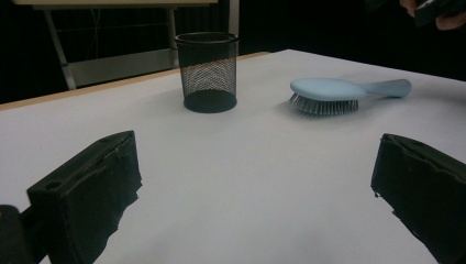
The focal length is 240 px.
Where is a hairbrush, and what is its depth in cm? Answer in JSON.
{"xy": [325, 96], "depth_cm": 31.1}
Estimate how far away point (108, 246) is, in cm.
16.3
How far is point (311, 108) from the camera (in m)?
0.342
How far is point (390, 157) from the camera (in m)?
0.083
